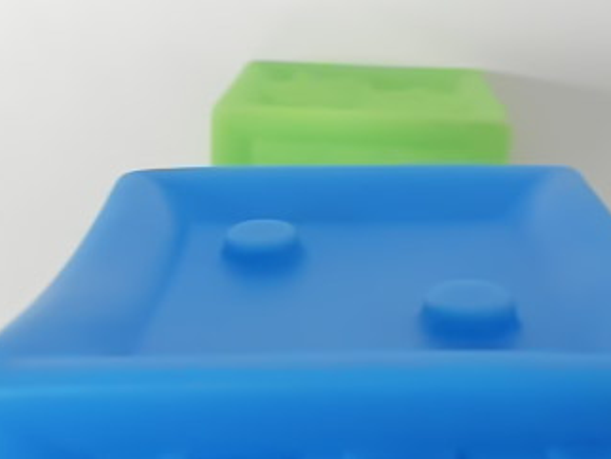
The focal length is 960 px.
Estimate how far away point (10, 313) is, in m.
0.235
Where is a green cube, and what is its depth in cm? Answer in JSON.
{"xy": [287, 110], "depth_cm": 17.1}
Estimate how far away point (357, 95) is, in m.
0.185
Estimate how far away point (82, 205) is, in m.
0.227
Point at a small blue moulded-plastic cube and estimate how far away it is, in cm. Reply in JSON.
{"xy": [317, 403], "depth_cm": 6.8}
